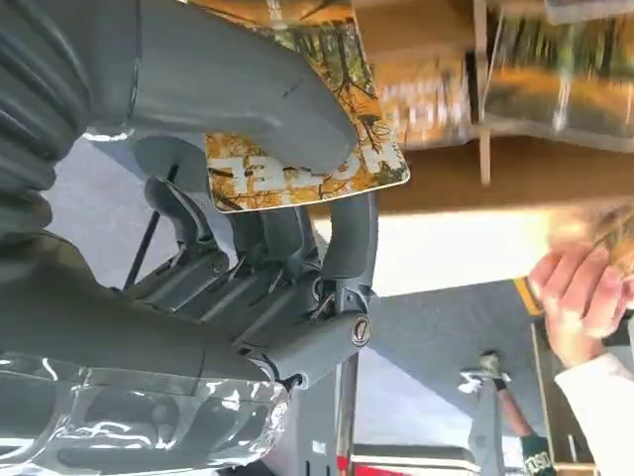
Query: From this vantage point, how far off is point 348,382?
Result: 177.8 cm
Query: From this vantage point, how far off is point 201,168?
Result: 155.3 cm
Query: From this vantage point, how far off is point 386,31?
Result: 15.5 cm
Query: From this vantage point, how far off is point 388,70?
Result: 15.5 cm
